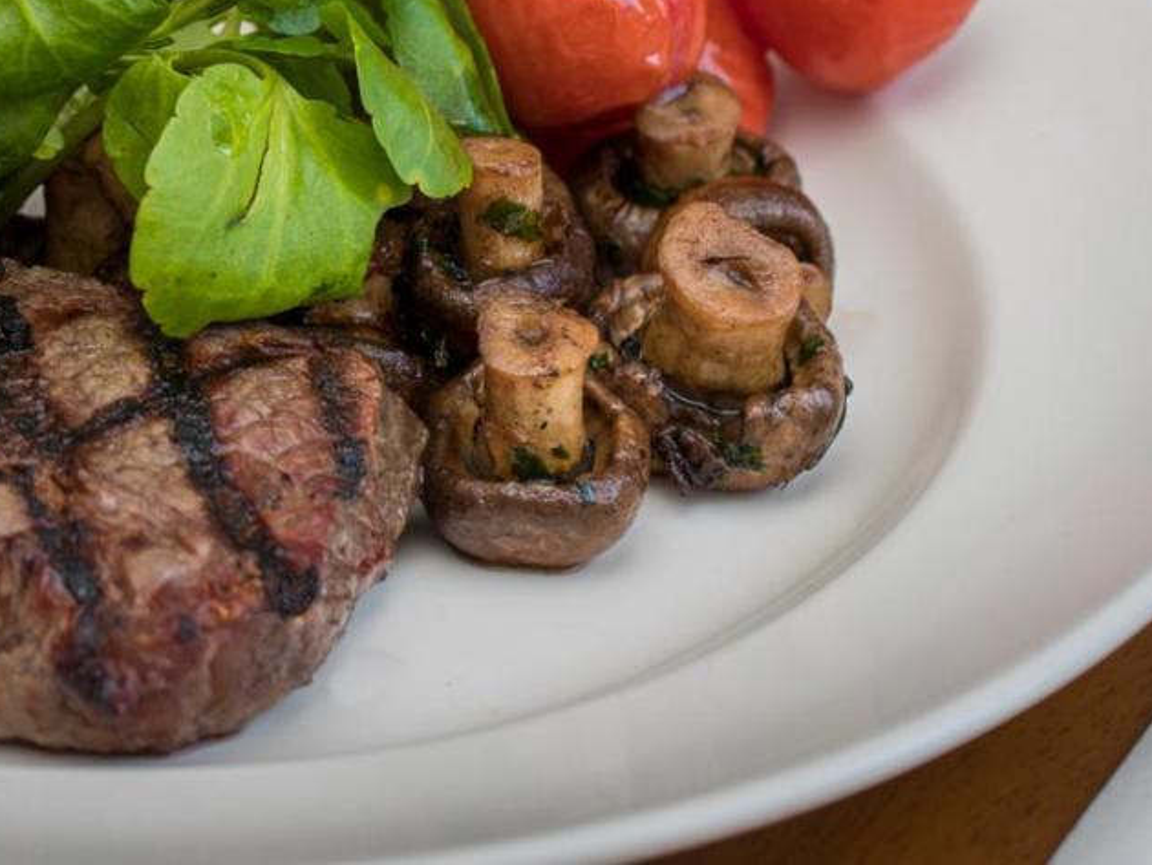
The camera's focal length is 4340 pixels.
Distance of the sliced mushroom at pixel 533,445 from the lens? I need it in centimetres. About 53.3 centimetres
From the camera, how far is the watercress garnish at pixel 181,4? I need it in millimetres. About 563 millimetres
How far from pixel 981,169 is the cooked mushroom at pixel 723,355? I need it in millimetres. About 86 millimetres
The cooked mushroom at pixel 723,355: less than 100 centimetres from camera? Yes
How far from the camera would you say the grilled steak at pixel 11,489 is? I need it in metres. About 0.505 metres
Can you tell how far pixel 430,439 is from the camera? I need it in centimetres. About 54.2 centimetres
